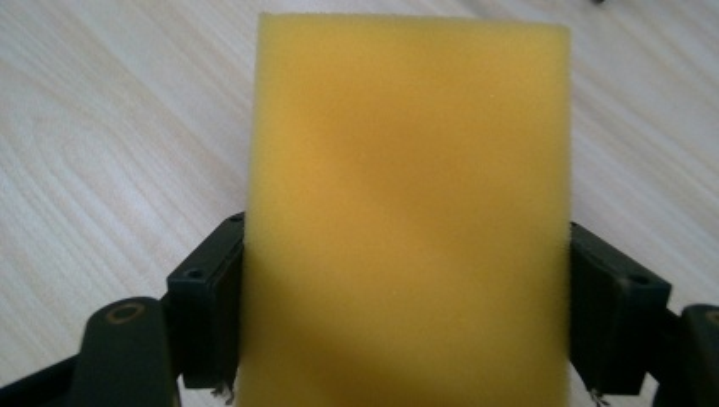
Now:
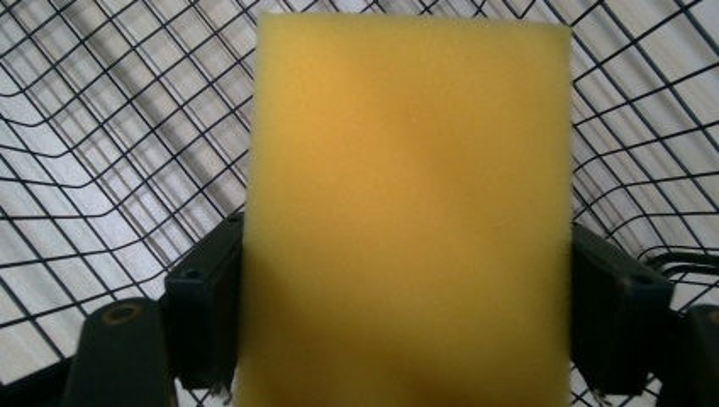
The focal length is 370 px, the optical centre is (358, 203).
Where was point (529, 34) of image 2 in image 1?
moved
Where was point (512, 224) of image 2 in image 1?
moved
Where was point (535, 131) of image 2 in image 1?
moved
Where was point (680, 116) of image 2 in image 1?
out of view
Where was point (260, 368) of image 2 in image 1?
moved
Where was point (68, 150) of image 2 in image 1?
out of view
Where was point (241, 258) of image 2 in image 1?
on the gripper
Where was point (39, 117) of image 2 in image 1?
out of view
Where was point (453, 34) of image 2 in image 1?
moved
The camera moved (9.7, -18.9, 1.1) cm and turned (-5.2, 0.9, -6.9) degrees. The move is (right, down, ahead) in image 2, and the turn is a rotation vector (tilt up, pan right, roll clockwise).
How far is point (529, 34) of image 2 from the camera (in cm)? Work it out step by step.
In image 1: it moved, so can't triangulate
Depth ≈ 7.1 cm
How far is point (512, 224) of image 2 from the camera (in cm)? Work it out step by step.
In image 1: it moved, so can't triangulate
Depth ≈ 7.2 cm
